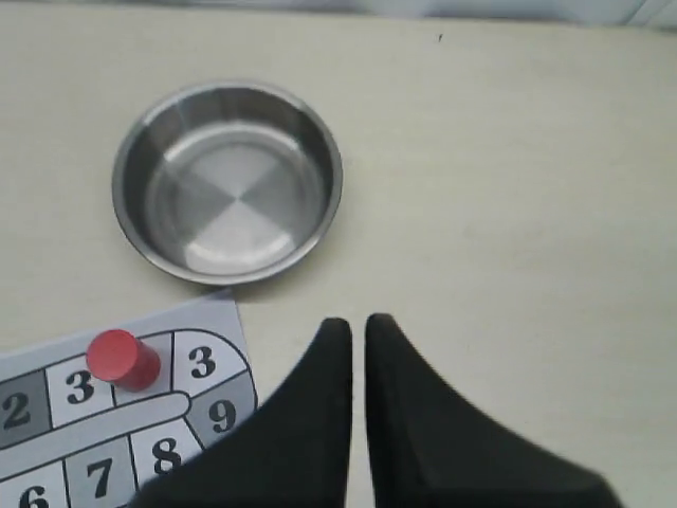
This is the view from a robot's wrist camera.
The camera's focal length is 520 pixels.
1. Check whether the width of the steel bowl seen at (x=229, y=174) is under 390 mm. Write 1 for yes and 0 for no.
1
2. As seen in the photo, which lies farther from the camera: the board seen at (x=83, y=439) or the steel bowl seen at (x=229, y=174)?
the steel bowl
